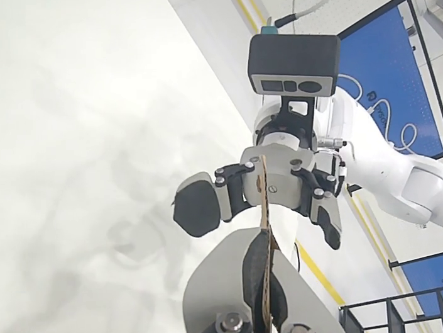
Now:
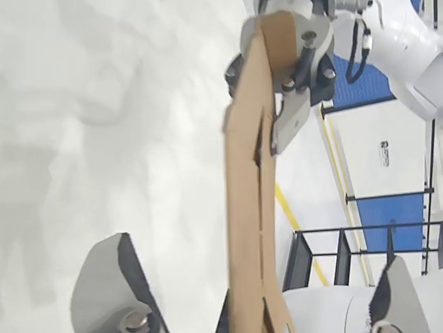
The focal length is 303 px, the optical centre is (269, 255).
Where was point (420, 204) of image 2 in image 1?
out of view
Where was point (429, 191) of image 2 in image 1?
out of view
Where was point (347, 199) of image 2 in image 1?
[391, 265]
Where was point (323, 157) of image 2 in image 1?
[359, 229]
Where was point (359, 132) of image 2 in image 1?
hidden
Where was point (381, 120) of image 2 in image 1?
hidden
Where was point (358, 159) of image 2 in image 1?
[395, 224]
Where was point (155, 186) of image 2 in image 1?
hidden
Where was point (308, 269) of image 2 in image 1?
out of view
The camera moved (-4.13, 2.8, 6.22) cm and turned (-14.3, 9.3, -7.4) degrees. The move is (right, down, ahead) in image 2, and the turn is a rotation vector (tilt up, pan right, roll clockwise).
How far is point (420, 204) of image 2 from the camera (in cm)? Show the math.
Same point in image 1: out of view, so can't triangulate
Depth ≈ 380.4 cm
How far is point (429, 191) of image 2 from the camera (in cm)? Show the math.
Same point in image 1: out of view, so can't triangulate
Depth ≈ 370.6 cm
